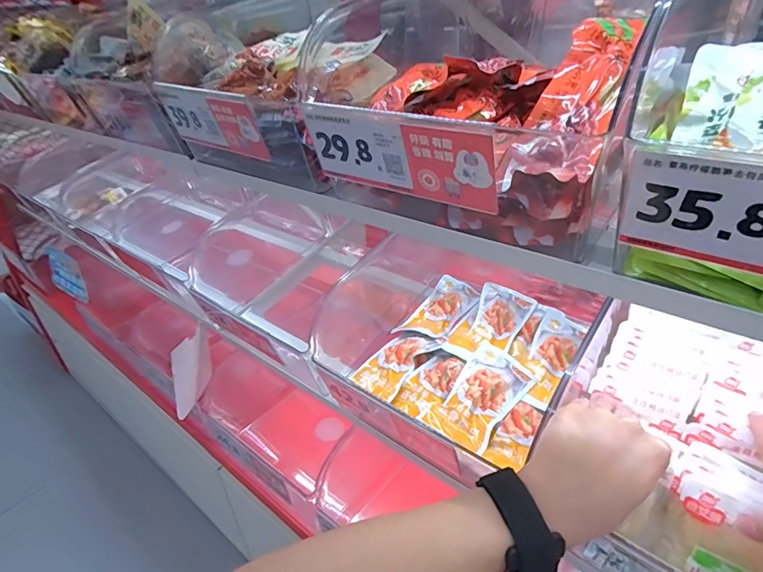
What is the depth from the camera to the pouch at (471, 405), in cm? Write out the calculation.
Opposite edges: (511, 356), (450, 440)
Physical span across the line of sight ≈ 11.0 cm
Apparent span = √((511 − 450)² + (440 − 356)²) = 104 px
Focal length ≈ 440 px
Depth = focal length × physical span ÷ apparent span = 440 × 11.0 ÷ 104 = 46.5 cm
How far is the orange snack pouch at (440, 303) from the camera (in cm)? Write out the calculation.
Opposite edges: (447, 275), (393, 333)
Physical span across the line of sight ≈ 10.8 cm
Apparent span = √((447 − 393)² + (333 − 275)²) = 79 px
Depth = focal length × physical span ÷ apparent span = 440 × 10.8 ÷ 79 = 60.2 cm
